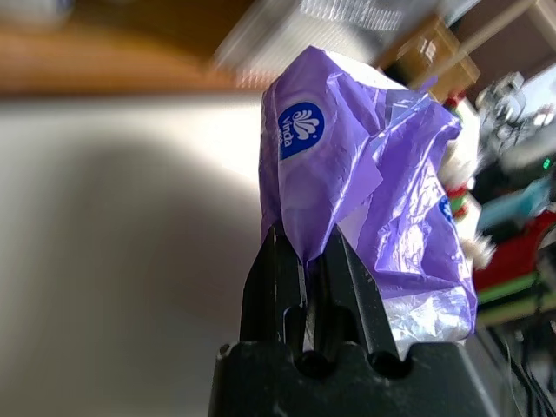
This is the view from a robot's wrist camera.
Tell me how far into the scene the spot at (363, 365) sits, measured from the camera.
5.8 cm
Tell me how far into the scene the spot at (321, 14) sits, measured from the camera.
19.0 cm
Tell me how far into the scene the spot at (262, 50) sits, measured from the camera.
19.1 cm
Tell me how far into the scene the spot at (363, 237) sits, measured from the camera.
11.3 cm
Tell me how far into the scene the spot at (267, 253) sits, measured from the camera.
8.4 cm
